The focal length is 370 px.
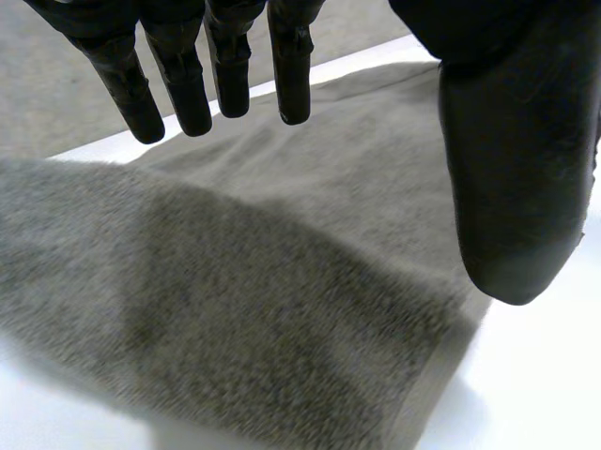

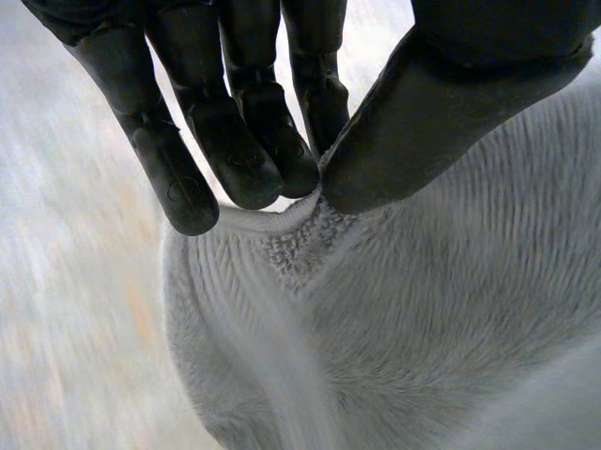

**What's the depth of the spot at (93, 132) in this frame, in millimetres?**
Approximately 656mm.

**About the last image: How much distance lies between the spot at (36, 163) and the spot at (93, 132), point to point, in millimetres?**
Around 105mm.

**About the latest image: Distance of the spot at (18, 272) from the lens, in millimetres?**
521mm.

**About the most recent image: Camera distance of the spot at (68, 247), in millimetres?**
Roughly 543mm from the viewpoint.

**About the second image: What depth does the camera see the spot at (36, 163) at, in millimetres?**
Depth: 616mm.

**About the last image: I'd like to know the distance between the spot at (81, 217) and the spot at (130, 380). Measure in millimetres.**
approx 266mm

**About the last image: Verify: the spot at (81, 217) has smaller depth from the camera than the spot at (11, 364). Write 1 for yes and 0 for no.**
0

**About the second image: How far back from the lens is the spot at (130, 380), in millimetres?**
Close to 460mm.

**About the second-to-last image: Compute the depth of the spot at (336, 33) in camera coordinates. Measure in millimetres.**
789mm from the camera.

